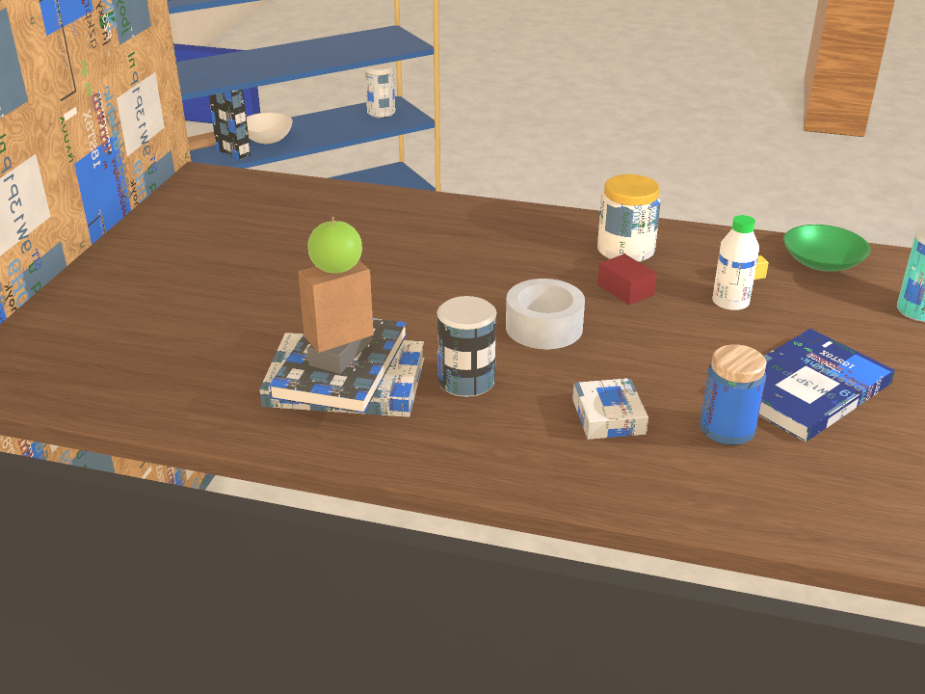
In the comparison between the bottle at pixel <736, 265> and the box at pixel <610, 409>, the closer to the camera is the box.
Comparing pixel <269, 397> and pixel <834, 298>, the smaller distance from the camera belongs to pixel <269, 397>.
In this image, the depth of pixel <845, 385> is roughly 1.4 m.
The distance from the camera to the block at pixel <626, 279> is 1.5 m.
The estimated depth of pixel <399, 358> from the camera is 1.4 m.
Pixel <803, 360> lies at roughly 1.4 m from the camera.
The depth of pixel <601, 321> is 1.5 m.
